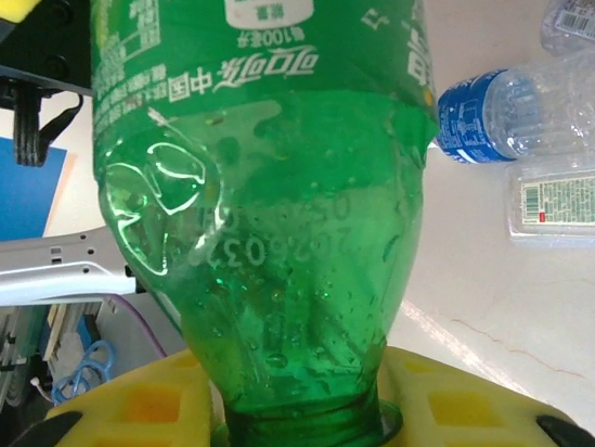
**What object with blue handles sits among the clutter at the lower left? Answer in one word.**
Scissors

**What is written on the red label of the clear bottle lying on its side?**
The label on that clear bottle is blue, not red.

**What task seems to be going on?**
A gripper with yellow fingers seems to be picking up or holding a plastic bottle.

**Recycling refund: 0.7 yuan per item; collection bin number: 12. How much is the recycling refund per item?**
0.7 yuan

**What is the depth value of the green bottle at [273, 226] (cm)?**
The camera depth at the green bottle at [273, 226] is 6 centimetres.

